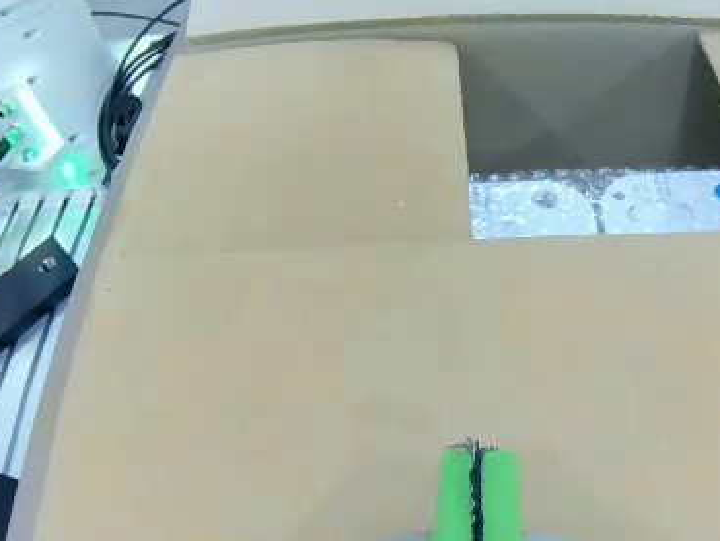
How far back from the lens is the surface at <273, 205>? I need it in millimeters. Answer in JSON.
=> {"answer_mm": 229}
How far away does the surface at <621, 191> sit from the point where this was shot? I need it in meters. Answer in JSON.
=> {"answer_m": 0.257}
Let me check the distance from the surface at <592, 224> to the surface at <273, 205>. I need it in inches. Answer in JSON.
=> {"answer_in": 4.5}
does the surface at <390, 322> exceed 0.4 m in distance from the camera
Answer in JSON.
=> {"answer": false}
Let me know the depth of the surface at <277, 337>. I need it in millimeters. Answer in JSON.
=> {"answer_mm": 184}
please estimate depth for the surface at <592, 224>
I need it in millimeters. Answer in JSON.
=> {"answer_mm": 249}
